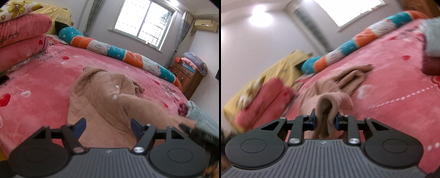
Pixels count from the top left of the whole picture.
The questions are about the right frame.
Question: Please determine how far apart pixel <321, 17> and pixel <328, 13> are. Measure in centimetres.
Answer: ~20.2 cm

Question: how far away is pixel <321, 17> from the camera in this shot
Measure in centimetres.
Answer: ~208.3 cm

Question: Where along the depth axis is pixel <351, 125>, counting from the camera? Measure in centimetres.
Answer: ~7.7 cm

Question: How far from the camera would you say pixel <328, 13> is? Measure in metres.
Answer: ~2.037 m

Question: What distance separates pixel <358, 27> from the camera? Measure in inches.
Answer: ~76.0 in

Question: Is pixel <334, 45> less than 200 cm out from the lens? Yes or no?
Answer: No

